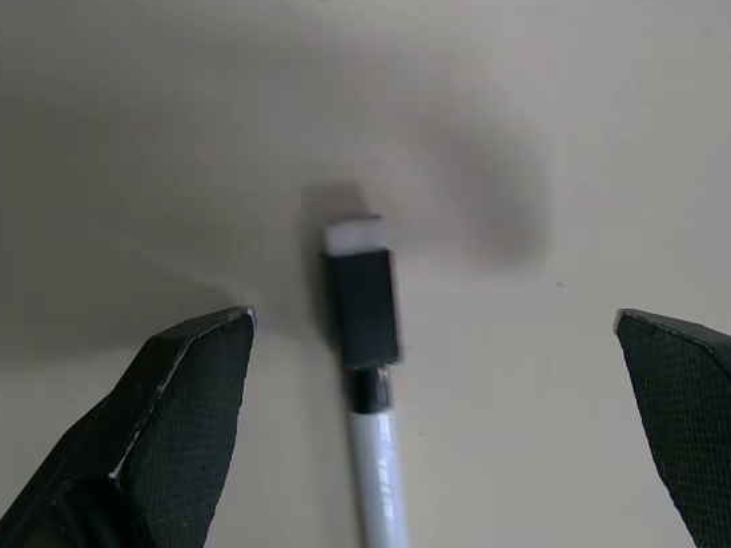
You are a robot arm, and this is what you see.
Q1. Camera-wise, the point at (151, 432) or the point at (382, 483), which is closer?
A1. The point at (151, 432).

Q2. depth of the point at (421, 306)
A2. 10.9 cm.

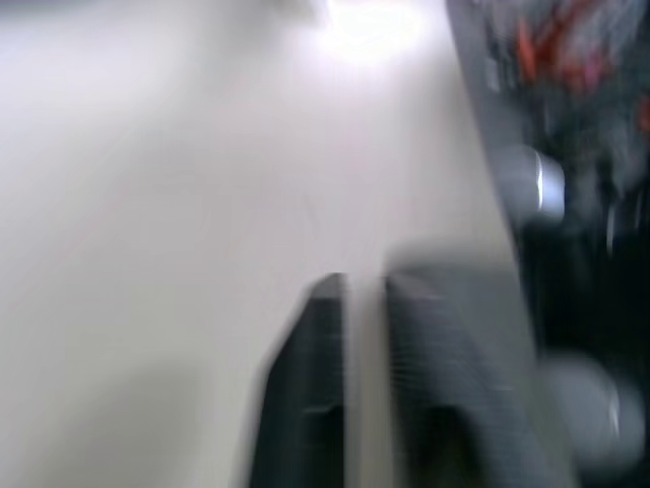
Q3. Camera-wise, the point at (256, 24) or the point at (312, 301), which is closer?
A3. The point at (312, 301).

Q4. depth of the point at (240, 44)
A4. 28.1 cm.

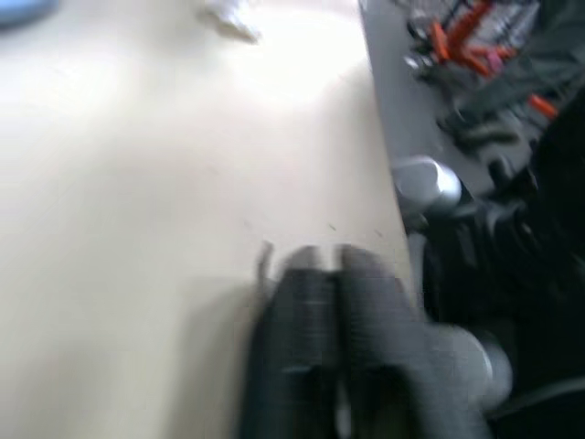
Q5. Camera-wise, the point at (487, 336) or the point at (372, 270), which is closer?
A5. The point at (372, 270).

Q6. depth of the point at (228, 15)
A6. 31.3 cm.

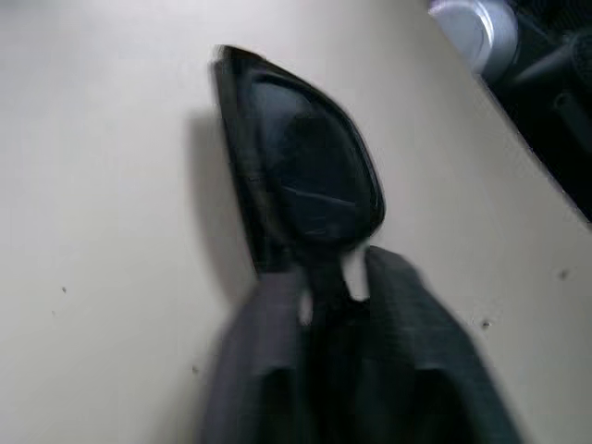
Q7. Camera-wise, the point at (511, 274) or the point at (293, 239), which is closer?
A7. The point at (293, 239).

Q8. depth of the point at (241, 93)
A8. 10.6 cm.

